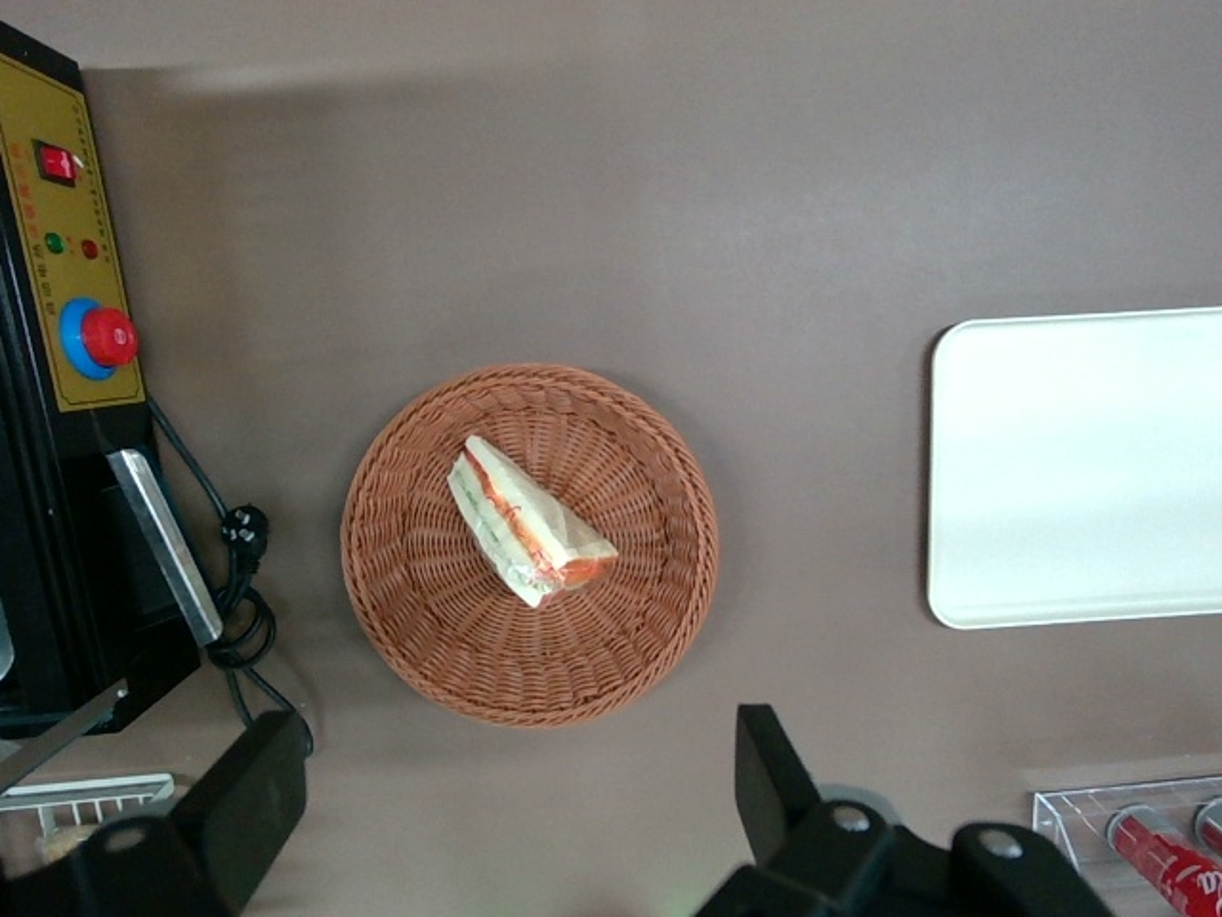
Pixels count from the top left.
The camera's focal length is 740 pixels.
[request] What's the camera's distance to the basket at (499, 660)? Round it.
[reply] approximately 63 centimetres
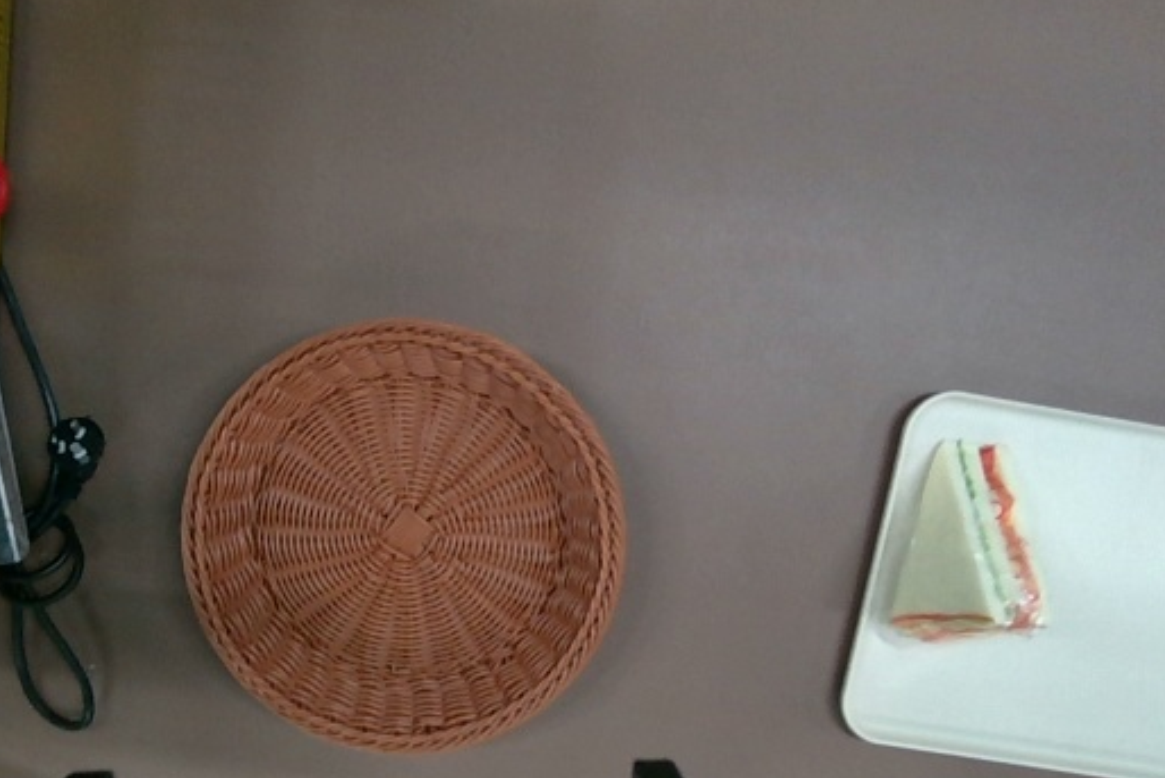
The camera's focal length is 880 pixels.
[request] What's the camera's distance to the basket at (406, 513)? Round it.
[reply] approximately 62 centimetres
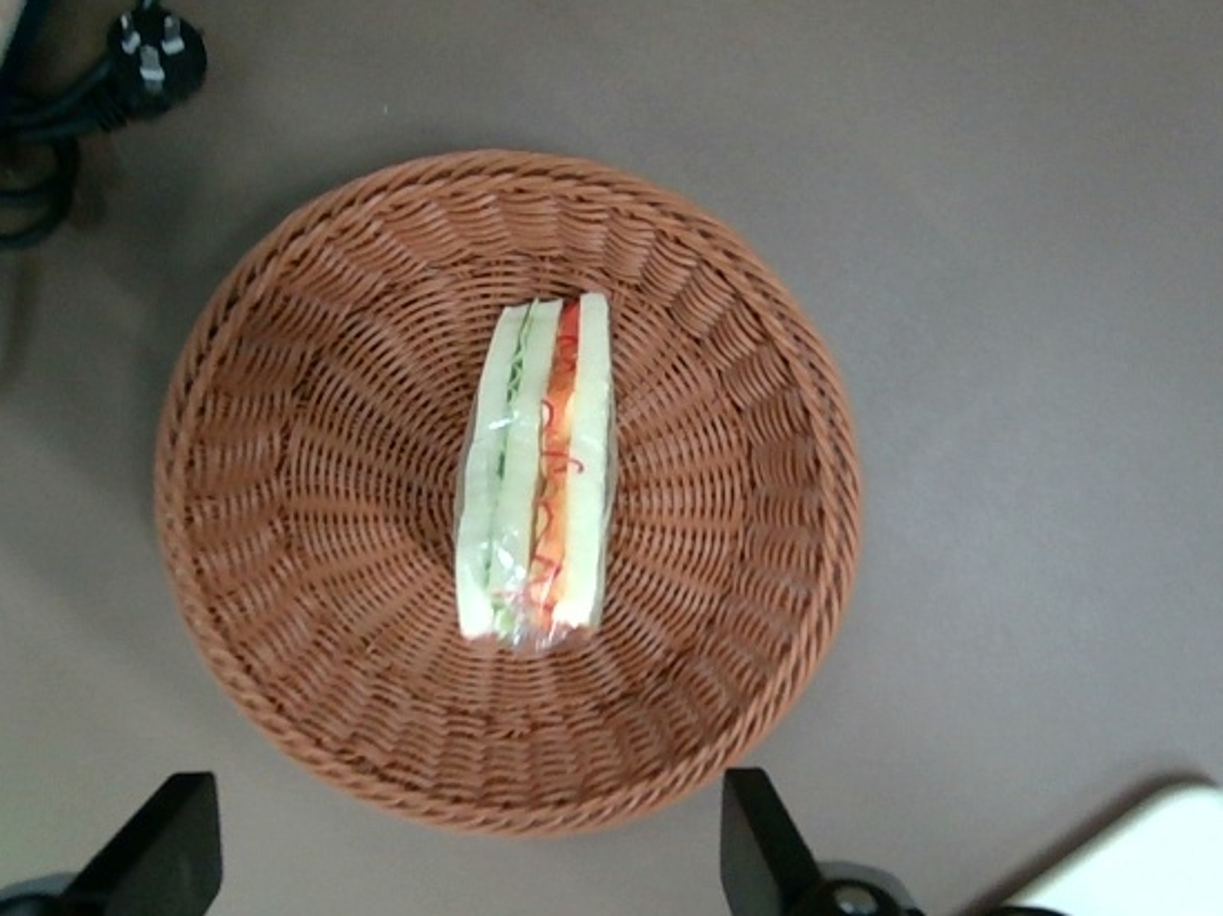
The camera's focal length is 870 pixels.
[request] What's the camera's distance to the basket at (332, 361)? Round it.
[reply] approximately 38 centimetres
